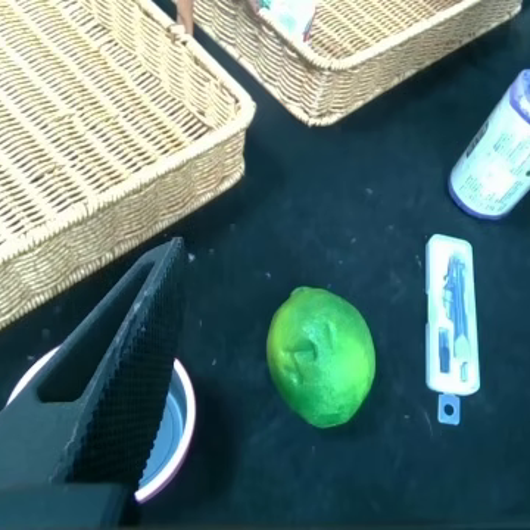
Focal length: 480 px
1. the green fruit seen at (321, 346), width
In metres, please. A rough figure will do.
0.07 metres
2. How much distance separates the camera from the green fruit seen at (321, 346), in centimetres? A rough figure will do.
27 centimetres
